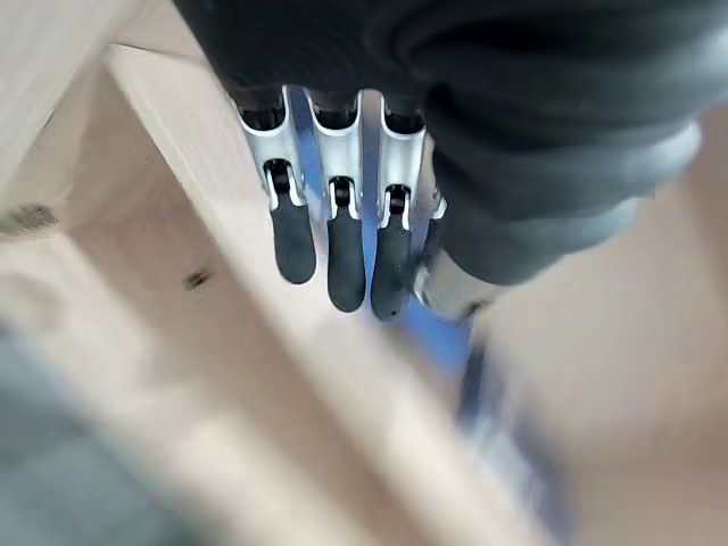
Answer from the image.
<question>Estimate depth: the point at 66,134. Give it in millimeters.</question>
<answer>324</answer>
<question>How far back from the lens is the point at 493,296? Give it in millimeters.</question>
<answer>102</answer>
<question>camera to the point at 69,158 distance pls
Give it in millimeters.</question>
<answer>356</answer>
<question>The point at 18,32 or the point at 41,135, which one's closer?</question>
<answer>point at 18,32</answer>
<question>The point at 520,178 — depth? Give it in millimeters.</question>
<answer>58</answer>
